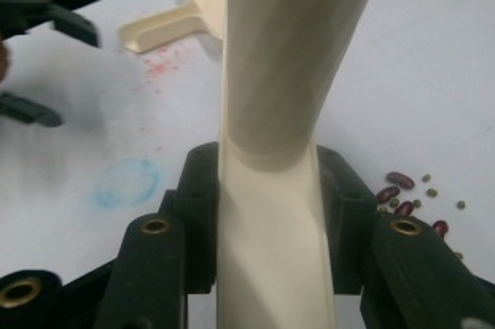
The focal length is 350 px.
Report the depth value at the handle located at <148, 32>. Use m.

0.344 metres.

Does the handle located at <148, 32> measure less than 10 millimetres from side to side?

No.

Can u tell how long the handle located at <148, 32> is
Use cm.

8.2 centimetres.

